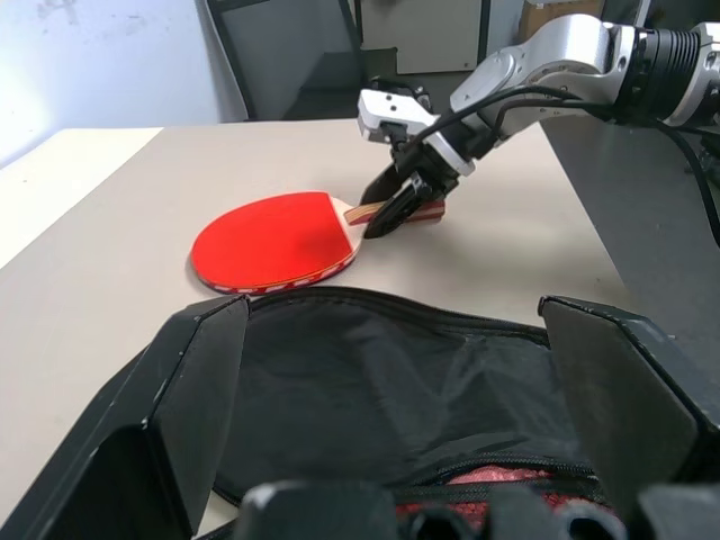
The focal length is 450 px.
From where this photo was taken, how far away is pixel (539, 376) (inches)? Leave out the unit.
11.1
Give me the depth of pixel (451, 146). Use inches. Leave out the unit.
14.1
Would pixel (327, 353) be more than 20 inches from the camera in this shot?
no
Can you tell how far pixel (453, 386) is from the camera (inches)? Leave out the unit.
11.0
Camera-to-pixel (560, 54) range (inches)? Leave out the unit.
11.3
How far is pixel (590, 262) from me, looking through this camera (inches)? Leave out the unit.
14.9
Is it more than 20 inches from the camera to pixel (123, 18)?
yes
